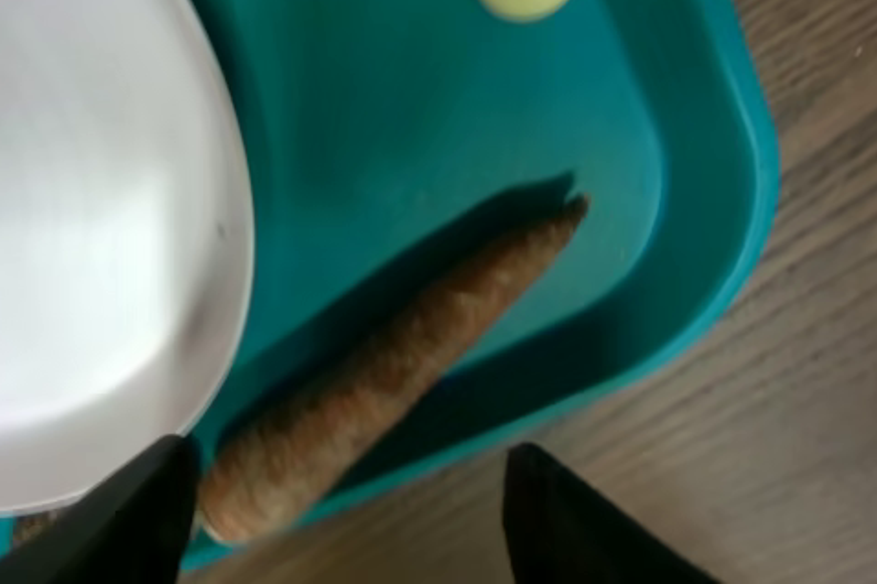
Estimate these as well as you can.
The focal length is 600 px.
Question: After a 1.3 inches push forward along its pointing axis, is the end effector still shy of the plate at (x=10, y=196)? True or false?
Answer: True.

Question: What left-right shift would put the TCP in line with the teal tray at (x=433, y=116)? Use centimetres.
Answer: Right by 1.8 centimetres.

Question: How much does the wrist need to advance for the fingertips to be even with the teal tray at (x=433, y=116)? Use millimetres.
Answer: About 58 millimetres.

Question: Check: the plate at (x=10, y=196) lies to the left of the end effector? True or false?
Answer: True.

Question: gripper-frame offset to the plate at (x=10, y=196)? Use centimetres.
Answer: Left by 7.9 centimetres, up by 2.4 centimetres and forward by 5.9 centimetres.

